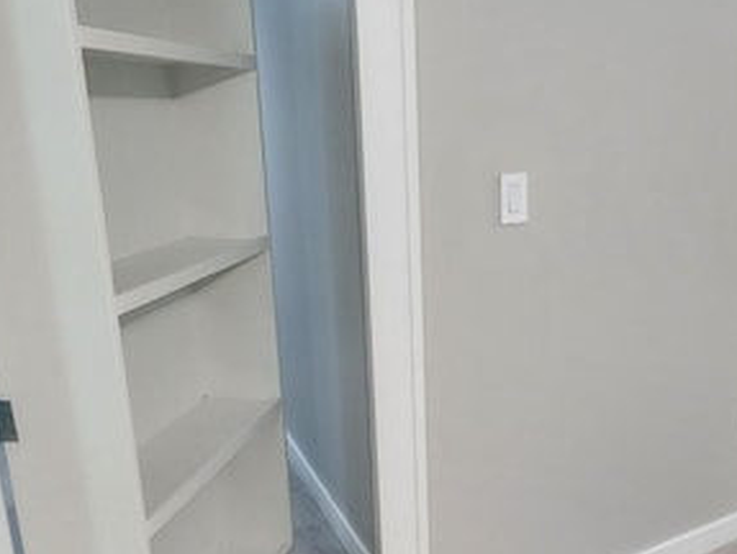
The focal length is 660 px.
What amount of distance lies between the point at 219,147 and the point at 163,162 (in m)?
0.15

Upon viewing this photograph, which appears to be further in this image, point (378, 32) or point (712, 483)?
point (712, 483)

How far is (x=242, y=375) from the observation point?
2122 millimetres

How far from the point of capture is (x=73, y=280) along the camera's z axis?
137 cm

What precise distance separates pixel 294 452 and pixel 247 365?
40.6 inches

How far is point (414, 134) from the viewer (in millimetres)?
1396

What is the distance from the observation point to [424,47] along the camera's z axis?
54.2 inches

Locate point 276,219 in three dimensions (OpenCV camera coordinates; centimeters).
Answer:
(-32, -23, 280)

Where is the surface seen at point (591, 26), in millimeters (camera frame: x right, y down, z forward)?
(524, -588, 1472)

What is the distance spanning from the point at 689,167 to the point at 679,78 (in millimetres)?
242

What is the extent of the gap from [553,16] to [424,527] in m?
1.24

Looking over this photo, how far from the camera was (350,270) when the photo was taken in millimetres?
1954

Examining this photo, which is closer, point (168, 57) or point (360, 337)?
point (168, 57)

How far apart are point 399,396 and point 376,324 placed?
0.60 ft

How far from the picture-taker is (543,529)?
1.76m

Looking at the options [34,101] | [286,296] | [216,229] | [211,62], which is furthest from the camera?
[286,296]

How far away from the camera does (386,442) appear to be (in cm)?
154

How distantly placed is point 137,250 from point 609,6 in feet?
4.32

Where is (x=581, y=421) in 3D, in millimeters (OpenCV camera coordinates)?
(582, 395, 1719)

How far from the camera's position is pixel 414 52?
1363 mm

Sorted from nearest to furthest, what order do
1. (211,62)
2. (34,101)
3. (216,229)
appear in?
(34,101)
(211,62)
(216,229)

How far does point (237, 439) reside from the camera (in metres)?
1.88

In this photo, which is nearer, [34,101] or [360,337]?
[34,101]
